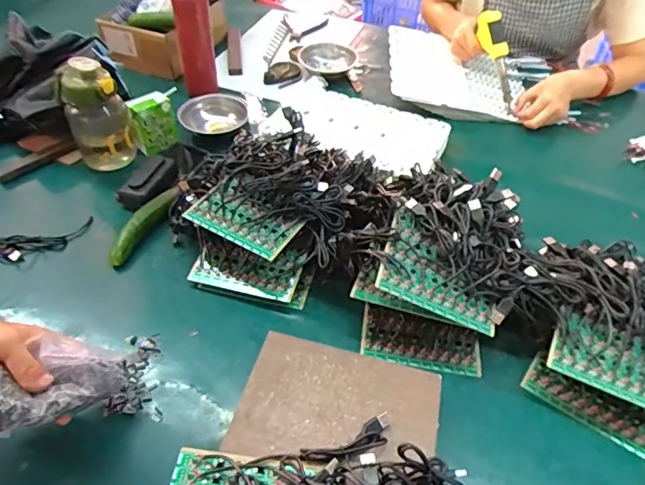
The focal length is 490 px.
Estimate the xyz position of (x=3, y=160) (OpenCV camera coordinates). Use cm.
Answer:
(-54.1, -13.9, 82.4)

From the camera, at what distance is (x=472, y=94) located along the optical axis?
39.42 inches

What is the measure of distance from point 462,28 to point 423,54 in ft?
0.31

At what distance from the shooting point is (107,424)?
503 millimetres

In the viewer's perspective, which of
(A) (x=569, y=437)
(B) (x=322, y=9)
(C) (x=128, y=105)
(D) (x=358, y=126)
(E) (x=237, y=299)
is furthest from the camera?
(B) (x=322, y=9)

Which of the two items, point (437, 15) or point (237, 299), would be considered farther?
point (437, 15)

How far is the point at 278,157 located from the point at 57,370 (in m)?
0.36

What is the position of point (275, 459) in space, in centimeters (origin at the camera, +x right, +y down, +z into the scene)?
(-4.3, 20.0, 44.8)

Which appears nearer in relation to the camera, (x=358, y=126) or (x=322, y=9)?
(x=358, y=126)

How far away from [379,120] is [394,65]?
7.83 inches

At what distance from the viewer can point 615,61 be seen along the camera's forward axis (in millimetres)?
1031

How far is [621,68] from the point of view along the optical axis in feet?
3.39

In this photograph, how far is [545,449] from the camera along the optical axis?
512 millimetres

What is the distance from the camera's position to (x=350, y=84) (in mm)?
1030

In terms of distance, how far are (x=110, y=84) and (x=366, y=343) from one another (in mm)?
527

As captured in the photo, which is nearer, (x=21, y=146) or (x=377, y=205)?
(x=377, y=205)

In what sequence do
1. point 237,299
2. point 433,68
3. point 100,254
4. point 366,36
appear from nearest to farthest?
point 237,299 → point 100,254 → point 433,68 → point 366,36

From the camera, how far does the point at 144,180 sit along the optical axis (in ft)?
2.42

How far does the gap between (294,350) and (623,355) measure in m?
0.36

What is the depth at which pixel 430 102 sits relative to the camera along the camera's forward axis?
965mm

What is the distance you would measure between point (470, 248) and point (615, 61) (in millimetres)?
758

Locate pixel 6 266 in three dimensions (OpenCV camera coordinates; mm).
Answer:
(-434, 33, 666)

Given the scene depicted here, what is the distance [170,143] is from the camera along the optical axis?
0.85m
